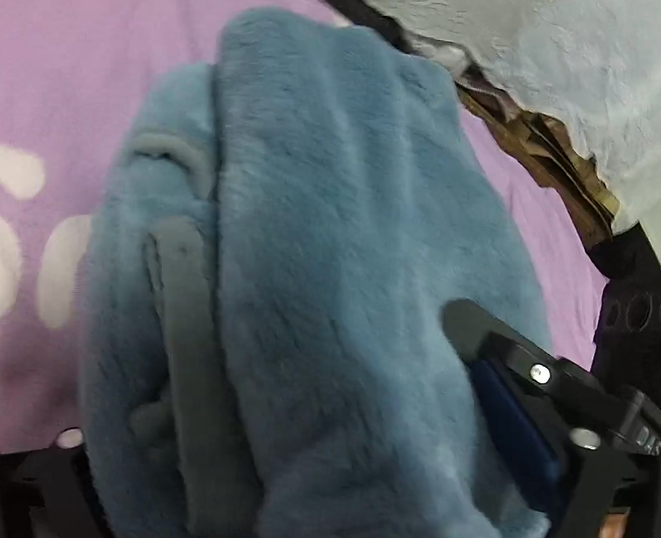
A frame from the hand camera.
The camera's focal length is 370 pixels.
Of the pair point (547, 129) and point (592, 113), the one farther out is point (547, 129).
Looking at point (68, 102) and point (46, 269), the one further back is point (68, 102).
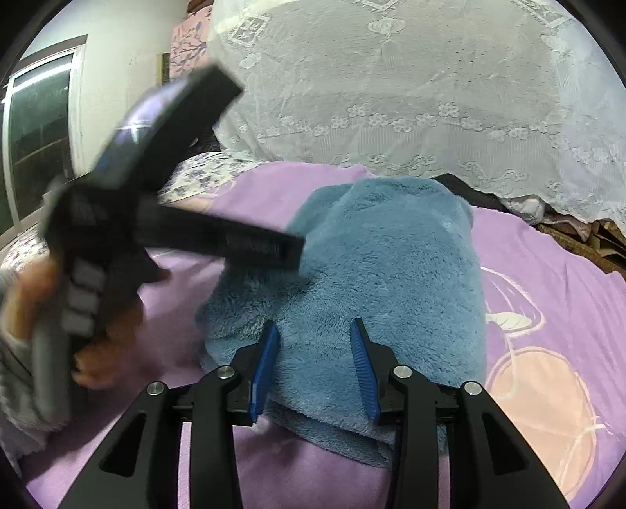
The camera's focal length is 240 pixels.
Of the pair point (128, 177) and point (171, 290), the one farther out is point (171, 290).
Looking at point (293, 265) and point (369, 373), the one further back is point (293, 265).
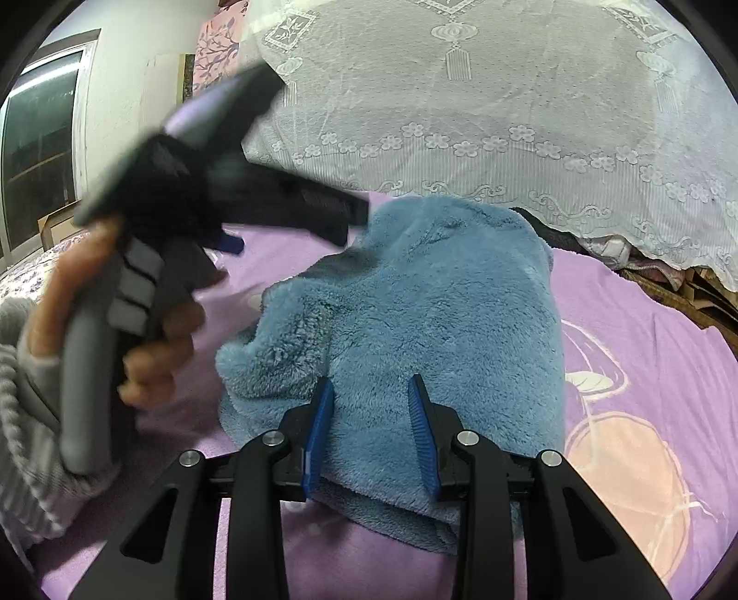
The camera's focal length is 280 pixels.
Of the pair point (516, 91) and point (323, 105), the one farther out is point (323, 105).
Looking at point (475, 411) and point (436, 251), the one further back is point (436, 251).
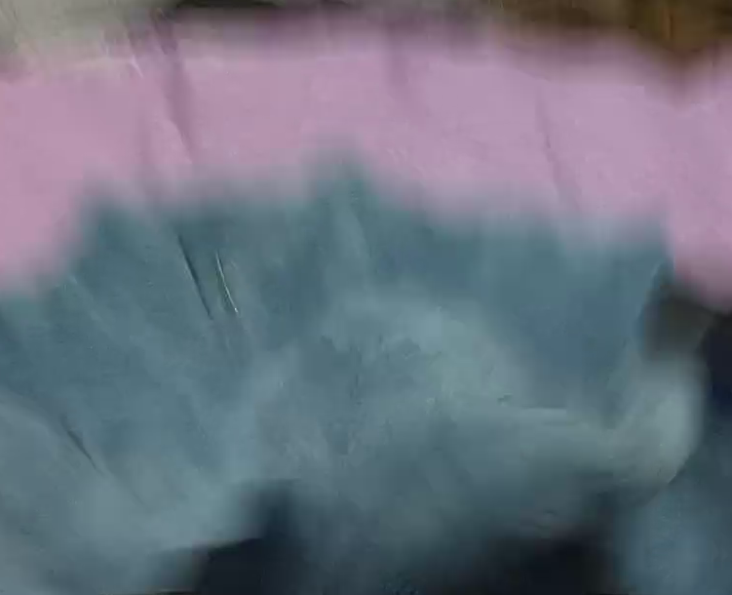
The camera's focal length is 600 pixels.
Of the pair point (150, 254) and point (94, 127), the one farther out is point (94, 127).
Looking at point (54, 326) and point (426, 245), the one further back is point (426, 245).
